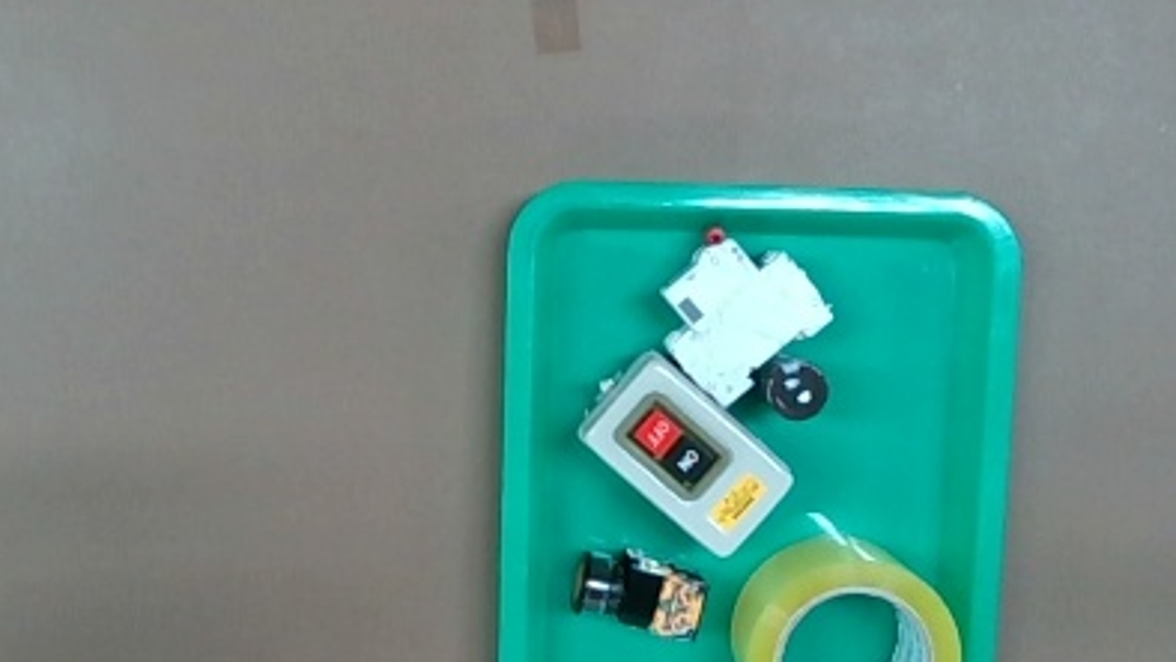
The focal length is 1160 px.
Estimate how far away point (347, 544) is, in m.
0.63
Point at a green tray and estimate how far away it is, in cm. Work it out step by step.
Pixel: (544, 520)
Endpoints: (498, 491), (1008, 505)
Apparent size = sqrt((1008 - 498)^2 + (505 - 491)^2) = 510 px
Real size: about 27.2 cm
Distance = focal length * real size / apparent size = 1160 * 27.2 / 510 = 61.9 cm
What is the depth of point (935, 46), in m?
0.60
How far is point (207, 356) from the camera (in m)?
0.62
